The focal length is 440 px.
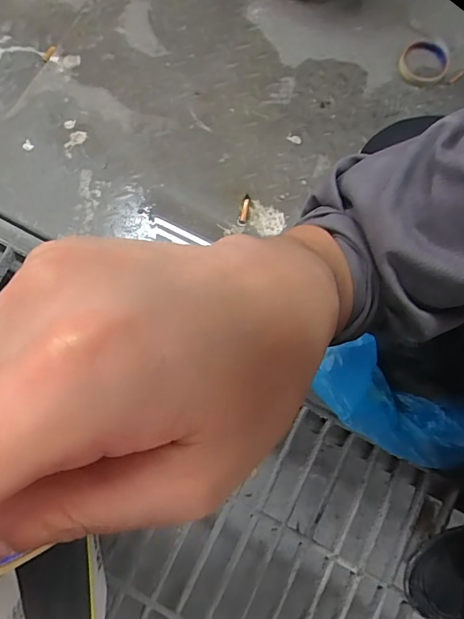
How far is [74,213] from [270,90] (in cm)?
41.6

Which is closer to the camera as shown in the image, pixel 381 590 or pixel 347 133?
pixel 381 590

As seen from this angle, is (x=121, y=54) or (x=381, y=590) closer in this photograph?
(x=381, y=590)

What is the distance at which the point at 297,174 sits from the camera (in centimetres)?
78.0

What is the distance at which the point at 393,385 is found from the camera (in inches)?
28.95

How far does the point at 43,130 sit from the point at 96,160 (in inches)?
4.73

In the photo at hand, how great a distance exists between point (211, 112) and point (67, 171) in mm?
274

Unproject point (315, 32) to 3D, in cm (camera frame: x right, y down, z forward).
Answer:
(15.2, -50.7, 81.3)

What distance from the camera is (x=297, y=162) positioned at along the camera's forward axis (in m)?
0.786

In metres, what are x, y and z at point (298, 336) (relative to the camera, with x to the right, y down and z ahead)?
(0.020, 0.008, 0.131)

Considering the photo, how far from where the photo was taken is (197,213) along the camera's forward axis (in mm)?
742

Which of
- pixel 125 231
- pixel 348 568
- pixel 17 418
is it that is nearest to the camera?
pixel 17 418

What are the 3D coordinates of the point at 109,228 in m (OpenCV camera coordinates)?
(-0.206, -0.136, 0.748)

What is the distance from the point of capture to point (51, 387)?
85mm

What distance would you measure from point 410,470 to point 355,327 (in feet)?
1.577

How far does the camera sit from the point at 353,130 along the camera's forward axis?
31.65 inches

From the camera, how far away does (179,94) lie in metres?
0.796

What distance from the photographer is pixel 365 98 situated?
808 mm

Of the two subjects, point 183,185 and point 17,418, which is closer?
point 17,418

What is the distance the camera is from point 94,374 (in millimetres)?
87

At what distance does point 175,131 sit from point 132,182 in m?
0.118

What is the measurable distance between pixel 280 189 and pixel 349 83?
0.801ft

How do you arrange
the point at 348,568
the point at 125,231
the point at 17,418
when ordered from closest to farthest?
the point at 17,418
the point at 348,568
the point at 125,231
